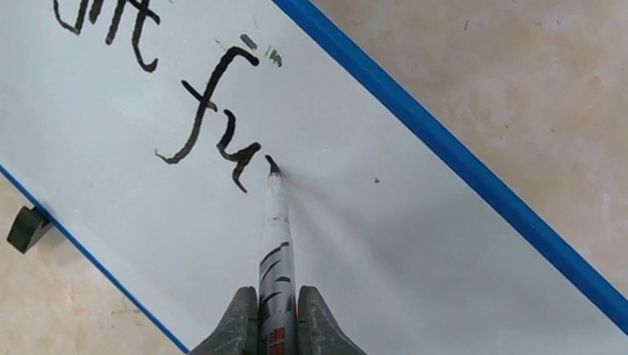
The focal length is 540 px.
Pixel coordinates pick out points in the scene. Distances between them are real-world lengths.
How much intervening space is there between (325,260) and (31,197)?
196mm

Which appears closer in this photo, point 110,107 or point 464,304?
point 464,304

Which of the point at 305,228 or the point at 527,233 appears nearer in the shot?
the point at 527,233

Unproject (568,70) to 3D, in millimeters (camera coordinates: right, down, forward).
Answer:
(156, -65, 339)

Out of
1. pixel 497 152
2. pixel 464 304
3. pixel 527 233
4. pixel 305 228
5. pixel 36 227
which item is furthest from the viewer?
pixel 497 152

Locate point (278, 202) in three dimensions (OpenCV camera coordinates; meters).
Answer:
(-0.011, 0.008, 0.171)

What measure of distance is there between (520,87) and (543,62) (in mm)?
21

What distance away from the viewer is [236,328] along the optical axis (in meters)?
0.102

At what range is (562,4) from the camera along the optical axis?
0.343 meters

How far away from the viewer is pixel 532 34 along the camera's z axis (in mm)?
341

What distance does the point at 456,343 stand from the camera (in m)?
0.182

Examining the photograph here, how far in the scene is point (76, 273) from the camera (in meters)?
0.322

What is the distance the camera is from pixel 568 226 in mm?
331

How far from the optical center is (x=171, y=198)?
0.228m

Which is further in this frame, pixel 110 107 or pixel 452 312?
pixel 110 107

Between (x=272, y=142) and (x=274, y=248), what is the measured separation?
0.043 metres

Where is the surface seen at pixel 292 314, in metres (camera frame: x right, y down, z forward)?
(-0.005, 0.031, 0.120)

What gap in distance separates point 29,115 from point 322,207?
161 mm

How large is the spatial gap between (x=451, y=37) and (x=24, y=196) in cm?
27.0

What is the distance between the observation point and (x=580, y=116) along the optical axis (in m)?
0.337

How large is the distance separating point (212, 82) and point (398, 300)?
98 millimetres

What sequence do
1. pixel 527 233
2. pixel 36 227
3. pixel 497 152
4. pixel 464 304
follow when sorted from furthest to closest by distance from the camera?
pixel 497 152 > pixel 36 227 > pixel 464 304 > pixel 527 233

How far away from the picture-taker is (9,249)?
323 millimetres
